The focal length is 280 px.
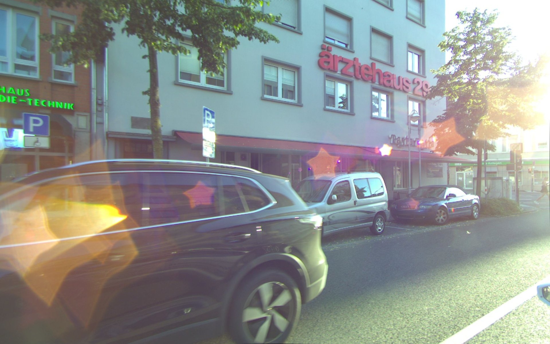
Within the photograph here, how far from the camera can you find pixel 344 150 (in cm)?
1141

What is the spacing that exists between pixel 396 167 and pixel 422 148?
8.21 feet

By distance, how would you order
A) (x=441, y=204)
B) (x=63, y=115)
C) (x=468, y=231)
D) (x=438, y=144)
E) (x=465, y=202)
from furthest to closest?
(x=438, y=144) > (x=465, y=202) > (x=441, y=204) > (x=468, y=231) > (x=63, y=115)

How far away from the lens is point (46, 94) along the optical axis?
755 cm

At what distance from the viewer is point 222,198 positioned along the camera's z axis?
394 cm

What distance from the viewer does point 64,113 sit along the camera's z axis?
7705 mm

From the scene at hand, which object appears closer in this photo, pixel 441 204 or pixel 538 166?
pixel 441 204

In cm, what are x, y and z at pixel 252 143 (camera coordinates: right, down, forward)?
(-80, -95, 918)

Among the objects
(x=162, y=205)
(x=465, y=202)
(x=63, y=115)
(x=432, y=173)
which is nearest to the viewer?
(x=162, y=205)

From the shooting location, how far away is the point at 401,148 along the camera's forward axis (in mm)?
16252

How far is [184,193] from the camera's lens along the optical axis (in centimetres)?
232

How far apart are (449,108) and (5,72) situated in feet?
57.2

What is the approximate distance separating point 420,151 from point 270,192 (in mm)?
16262

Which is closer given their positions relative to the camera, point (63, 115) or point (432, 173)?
point (63, 115)

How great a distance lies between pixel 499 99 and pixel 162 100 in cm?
1463

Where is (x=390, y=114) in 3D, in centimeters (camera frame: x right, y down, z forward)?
(648, -326, 1612)

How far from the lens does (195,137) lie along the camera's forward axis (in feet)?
28.4

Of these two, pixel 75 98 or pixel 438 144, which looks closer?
pixel 75 98

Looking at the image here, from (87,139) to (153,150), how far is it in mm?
3586

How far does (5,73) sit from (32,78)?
50 centimetres

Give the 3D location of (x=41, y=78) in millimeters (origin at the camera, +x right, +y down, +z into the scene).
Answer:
(-6258, -2423, 7482)

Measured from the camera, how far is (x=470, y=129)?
15463 millimetres

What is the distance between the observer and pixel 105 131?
8.15 m
